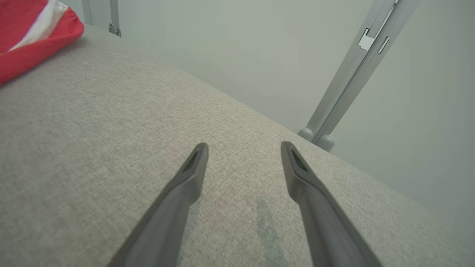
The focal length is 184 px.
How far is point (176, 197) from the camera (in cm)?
7.4
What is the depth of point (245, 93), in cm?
56.6
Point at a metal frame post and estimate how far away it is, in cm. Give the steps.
Location: (356, 70)
Opposite edges: (344, 58), (372, 75)
Size in the image = √((372 - 344)² + (75 - 58)²) = 33 px
Real size ≈ 6.7 cm
Distance = focal length · real size / size in the image = 184 · 6.7 / 33 = 37.4 cm
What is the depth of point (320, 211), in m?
0.06
